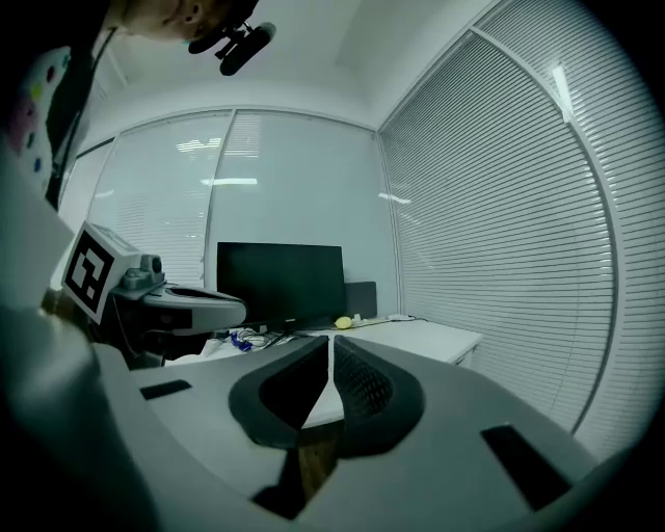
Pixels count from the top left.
How much greater is the camera distance to the spot at pixel x=410, y=223 than to the spot at pixel x=290, y=254? Reply in plain English. -> Measured from the camera, the spot at pixel x=410, y=223 sits behind the spot at pixel x=290, y=254 by 23.0cm.
Give the 3D distance separating the spot at pixel x=267, y=221 and the spot at pixel x=290, y=254. Reply in plain English. -> distance from the spot at pixel x=267, y=221 to the spot at pixel x=290, y=254 is roughly 31.3cm
quick check: the spot at pixel x=398, y=259 or the spot at pixel x=195, y=205 closer to cam? Reply in plain English. -> Between the spot at pixel x=398, y=259 and the spot at pixel x=195, y=205, the one that comes first in depth is the spot at pixel x=195, y=205.
How far away from the viewer does the spot at pixel x=267, y=221 sit? Reply in plain English. -> From where the picture was taken, the spot at pixel x=267, y=221 is about 89.5cm away.
